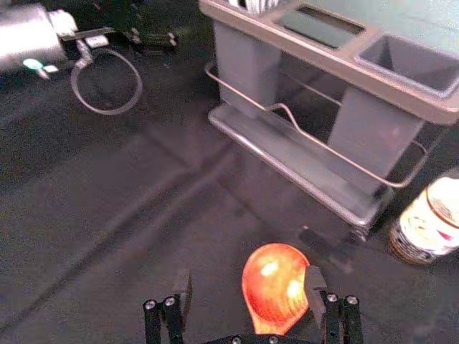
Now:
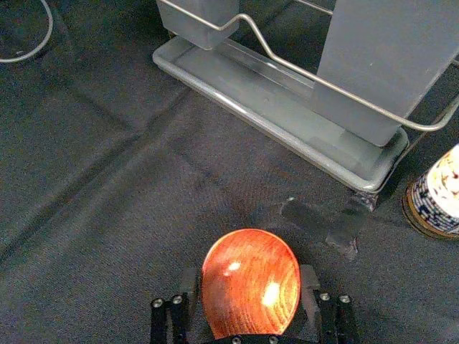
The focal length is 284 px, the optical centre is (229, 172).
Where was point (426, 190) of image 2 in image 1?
[399, 226]
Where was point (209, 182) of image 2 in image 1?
[246, 210]
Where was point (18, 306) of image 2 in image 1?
[106, 286]
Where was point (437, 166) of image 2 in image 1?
[406, 210]
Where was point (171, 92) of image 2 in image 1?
[219, 142]
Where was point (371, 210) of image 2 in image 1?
[363, 240]
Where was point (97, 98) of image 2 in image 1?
[164, 142]
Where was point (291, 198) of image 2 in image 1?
[305, 227]
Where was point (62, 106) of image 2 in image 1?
[138, 145]
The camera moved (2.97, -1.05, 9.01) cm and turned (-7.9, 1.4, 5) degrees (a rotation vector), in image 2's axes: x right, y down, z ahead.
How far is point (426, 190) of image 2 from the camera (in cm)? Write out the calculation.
In image 1: (399, 226)
Lens distortion: small
With the camera's turn undone = (399, 226) rotated by (7.9, -1.4, -5) degrees = (390, 172)
Parallax in x = 390 - 426 = -36 px
Pixels from centre = 390 - 229 = 161 px
Depth = (focal length * move right - pixels from centre * move ahead) / parallax = (284 * 2.97 - 161 * 9.01) / (-36) = (843.48 - 1450.61) / (-36) = -607.13 / (-36) = 16.9 cm
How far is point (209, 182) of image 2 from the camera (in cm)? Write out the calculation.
In image 1: (246, 210)
Lens distortion: small
With the camera's turn undone = (246, 210) rotated by (7.9, -1.4, -5) degrees = (240, 169)
Parallax in x = 240 - 209 = 31 px
Pixels from centre = 240 - 229 = 11 px
Depth = (focal length * move right - pixels from centre * move ahead) / parallax = (284 * 2.97 - 11 * 9.01) / 31 = (843.48 - 99.11) / 31 = 744.37 / 31 = 24.0 cm
